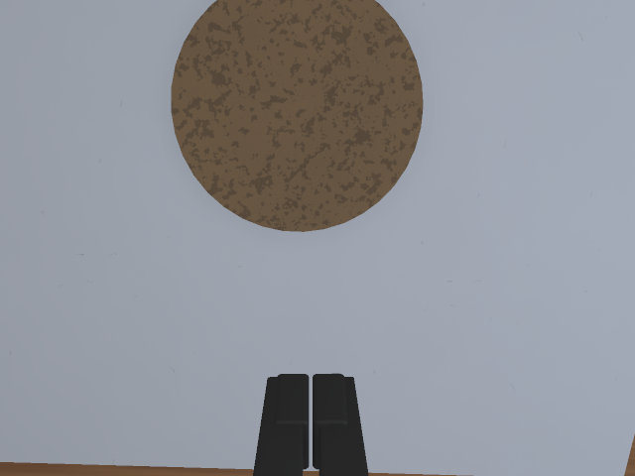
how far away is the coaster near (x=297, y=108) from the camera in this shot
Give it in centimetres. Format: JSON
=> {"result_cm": 19.5}
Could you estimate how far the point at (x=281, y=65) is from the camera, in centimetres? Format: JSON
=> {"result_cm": 19.1}
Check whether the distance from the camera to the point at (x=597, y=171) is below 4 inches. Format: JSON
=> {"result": false}
